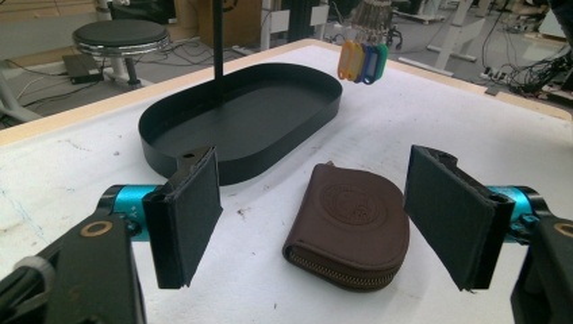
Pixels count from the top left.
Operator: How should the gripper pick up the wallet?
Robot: Close the jaws gently on its opposite sides, then lift it straight up.
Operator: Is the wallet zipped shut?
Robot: Yes, the wallet looks zipped shut.
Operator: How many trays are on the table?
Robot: There is one tray on the table.
Operator: What is the distance between the camera and the wallet at (352, 223)?
Robot: about 22.3 centimetres
